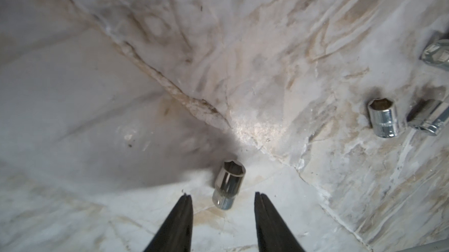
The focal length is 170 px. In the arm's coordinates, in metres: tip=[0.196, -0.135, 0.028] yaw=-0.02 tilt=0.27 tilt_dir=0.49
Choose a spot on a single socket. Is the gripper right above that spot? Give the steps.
Single socket: at (229, 185)
Going straight down, the gripper lands at: (222, 195)
Gap right in the image: about 0.004 m
Gap up in the image: about 0.007 m
Image right, in the arm's axes = (cos(yaw), sin(yaw)) = (cos(-0.02), sin(-0.02)) = (1.000, -0.020)
Image up, in the arm's axes = (-sin(yaw), cos(yaw)) = (0.020, 1.000)
Move = gap right * image right + gap up * image up = 0.004 * (1.000, -0.020) + 0.007 * (0.020, 1.000) = (0.004, 0.007) m
Target = tip + move = (0.196, -0.135) + (0.004, 0.007) = (0.200, -0.128) m
Distance to move = sqrt(0.004^2 + 0.007^2) = 0.008 m
Lined up (within 0.02 m)? 0.008 < 0.02, so yes
